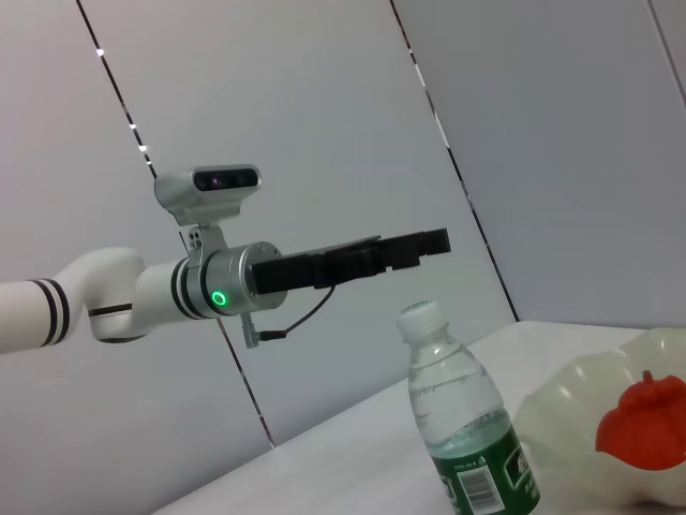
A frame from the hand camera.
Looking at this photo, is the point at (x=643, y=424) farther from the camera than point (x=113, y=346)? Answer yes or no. no
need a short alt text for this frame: Robot arm beside a water bottle and bowl
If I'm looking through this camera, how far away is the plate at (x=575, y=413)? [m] approx. 0.534 metres
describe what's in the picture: A white robot arm with a camera and black gripper reaches over a white surface holding a clear bottle with a green label and a pale scalloped bowl with a red item in it.
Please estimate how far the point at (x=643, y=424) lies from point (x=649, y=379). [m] approx. 0.032 metres
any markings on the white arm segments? Yes, there are black bands around them.
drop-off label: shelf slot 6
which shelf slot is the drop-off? The drop-off is shelf slot 6.
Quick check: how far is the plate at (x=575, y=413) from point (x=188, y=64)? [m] approx. 0.667 metres
